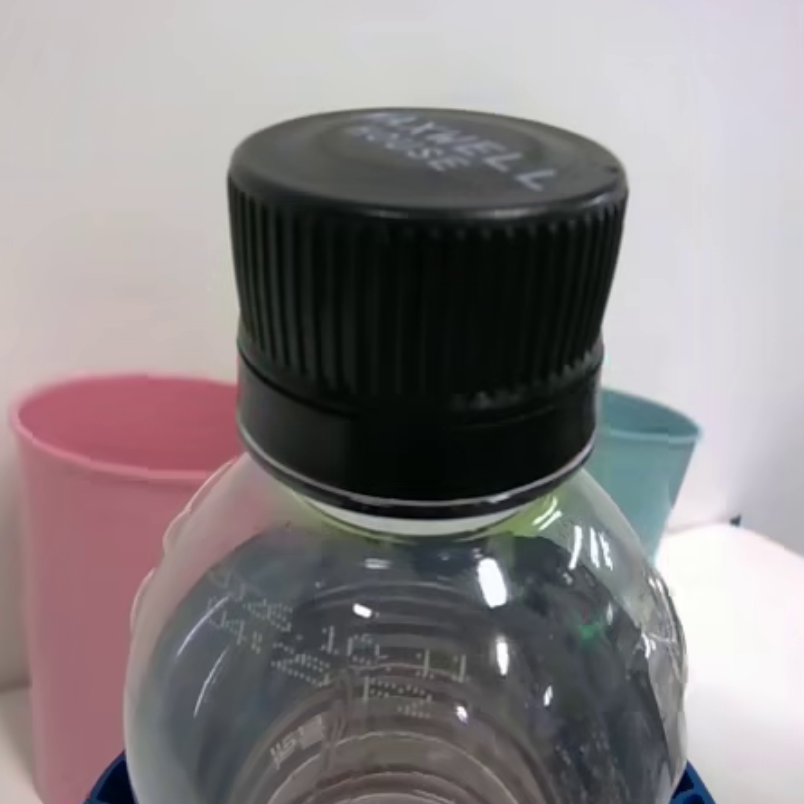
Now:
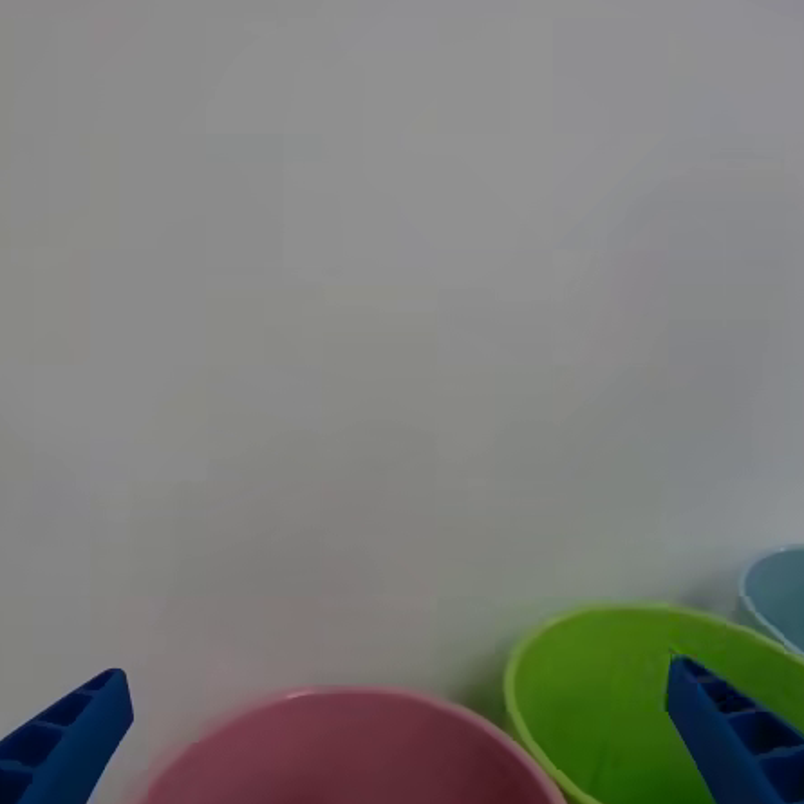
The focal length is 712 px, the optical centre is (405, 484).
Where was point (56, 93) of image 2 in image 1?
out of view
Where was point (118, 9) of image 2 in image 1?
out of view
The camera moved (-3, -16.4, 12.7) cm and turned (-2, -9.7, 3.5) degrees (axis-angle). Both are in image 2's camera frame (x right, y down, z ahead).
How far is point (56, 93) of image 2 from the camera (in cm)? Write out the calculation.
Same point in image 1: out of view, so can't triangulate
Estimated depth ≈ 22.4 cm
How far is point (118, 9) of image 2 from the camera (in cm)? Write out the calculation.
Same point in image 1: out of view, so can't triangulate
Estimated depth ≈ 22.2 cm
